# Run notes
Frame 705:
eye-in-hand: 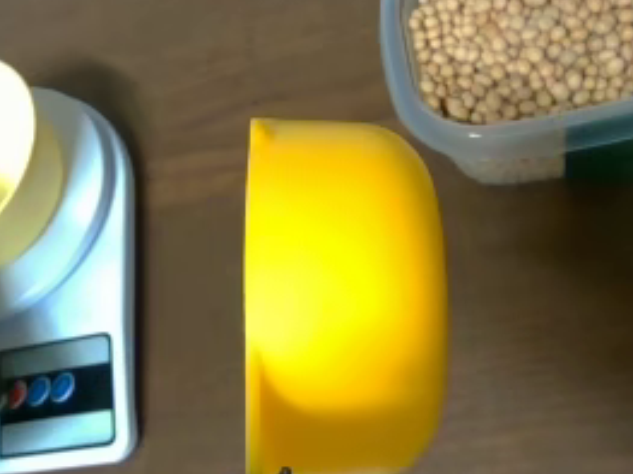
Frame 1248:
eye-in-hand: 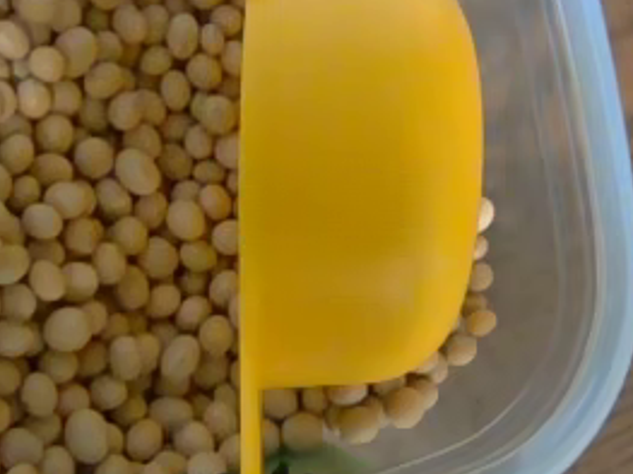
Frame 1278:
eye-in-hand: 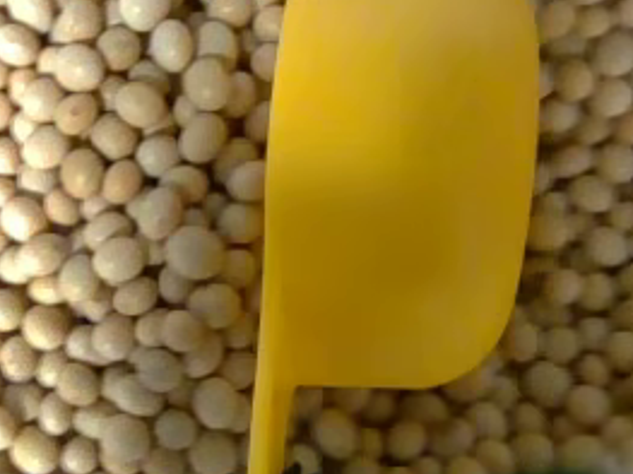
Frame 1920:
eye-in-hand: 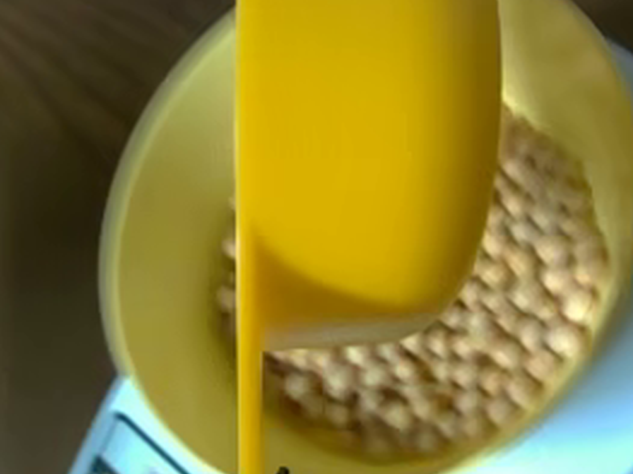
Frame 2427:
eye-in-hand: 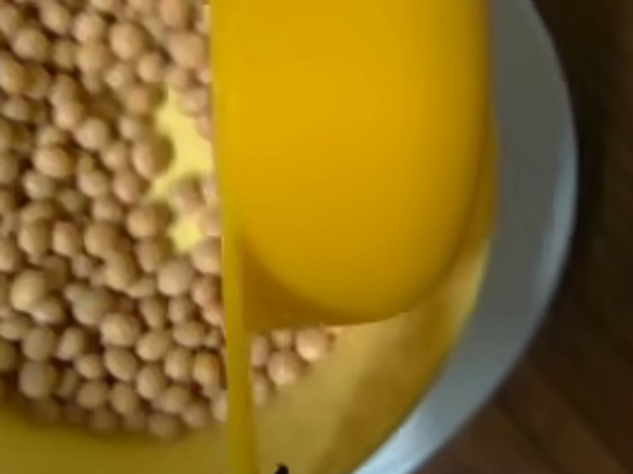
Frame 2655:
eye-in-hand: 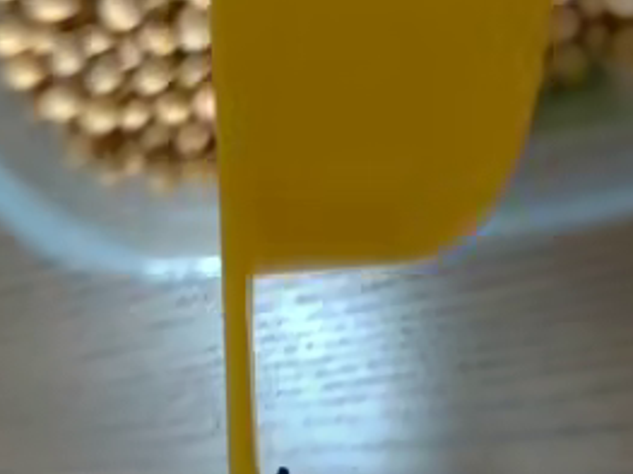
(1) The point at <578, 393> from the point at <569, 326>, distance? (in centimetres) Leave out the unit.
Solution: 2.3
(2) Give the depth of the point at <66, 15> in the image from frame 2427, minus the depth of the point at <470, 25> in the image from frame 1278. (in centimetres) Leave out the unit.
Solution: 5.3
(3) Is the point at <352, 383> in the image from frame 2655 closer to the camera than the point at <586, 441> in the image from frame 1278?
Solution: No.
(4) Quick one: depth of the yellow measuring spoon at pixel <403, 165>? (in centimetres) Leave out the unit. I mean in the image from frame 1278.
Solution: 9.9
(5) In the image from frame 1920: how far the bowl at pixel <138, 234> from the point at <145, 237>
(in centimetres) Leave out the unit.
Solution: 0.2
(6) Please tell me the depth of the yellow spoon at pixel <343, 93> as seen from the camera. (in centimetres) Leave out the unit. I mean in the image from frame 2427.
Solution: 9.2
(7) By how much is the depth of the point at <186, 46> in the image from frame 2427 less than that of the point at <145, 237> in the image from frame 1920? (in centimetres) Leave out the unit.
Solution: 3.7
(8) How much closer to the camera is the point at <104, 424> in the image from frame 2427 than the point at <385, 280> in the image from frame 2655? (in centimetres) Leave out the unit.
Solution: 6.4
